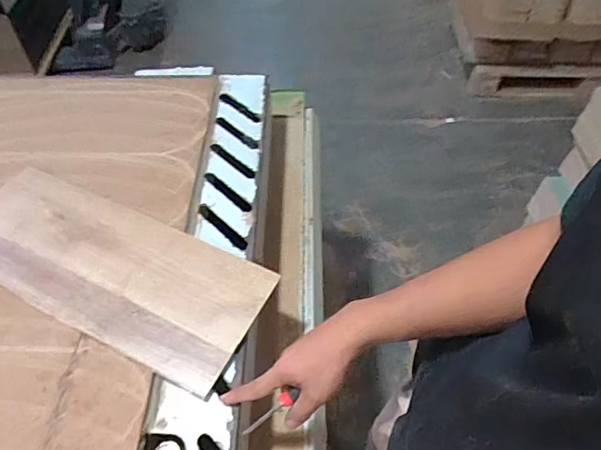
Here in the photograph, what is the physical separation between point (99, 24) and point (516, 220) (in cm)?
216.8

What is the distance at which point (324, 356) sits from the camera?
54.5 cm

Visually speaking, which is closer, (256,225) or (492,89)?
(256,225)

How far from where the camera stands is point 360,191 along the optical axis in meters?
2.029

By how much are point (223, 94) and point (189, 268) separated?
46.0 cm

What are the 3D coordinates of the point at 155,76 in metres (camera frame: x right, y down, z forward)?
(-0.328, -0.335, 1.058)

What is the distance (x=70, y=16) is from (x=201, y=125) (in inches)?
73.85

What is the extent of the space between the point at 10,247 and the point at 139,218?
20.2 centimetres

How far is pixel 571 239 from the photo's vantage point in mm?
324

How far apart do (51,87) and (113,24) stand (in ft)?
5.282

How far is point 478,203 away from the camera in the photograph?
6.583ft

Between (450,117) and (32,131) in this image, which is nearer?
(32,131)

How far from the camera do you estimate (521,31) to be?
6.969 ft

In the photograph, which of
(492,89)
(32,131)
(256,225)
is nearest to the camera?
(256,225)

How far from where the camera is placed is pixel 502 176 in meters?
2.062

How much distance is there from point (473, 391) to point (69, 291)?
575mm

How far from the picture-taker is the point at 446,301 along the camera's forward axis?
50.2 centimetres

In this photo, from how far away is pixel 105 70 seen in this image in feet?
8.503

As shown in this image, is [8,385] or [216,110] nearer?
[8,385]

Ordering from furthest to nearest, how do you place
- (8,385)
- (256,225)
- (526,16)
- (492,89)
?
(492,89), (526,16), (256,225), (8,385)

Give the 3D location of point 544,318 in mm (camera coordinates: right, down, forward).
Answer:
(157, 61, 313)

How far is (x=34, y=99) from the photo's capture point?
38.87 inches

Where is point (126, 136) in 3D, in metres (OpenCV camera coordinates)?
(-0.343, -0.175, 0.923)
